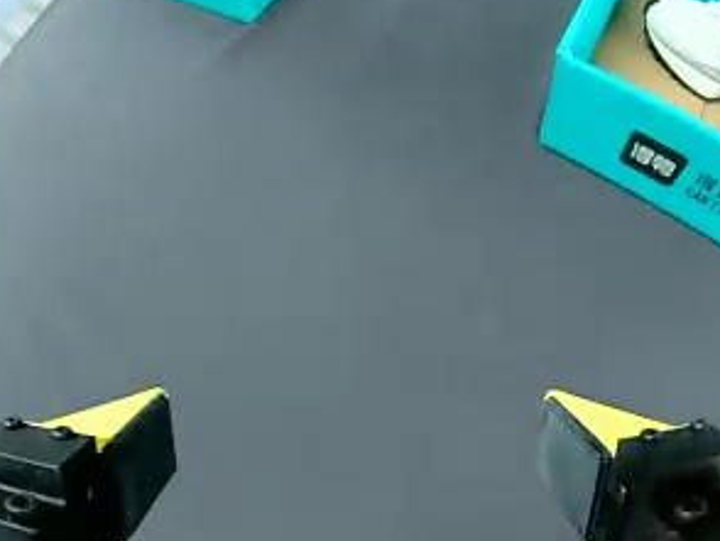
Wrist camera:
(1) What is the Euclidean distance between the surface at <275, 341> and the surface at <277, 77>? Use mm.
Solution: 310 mm.
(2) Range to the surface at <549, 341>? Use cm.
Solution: 43.5 cm.
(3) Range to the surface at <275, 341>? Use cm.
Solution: 48.6 cm.
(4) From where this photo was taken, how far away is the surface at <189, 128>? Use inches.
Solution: 22.8 in.
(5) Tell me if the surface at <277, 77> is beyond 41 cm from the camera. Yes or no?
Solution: Yes.
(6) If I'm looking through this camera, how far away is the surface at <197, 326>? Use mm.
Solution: 506 mm.
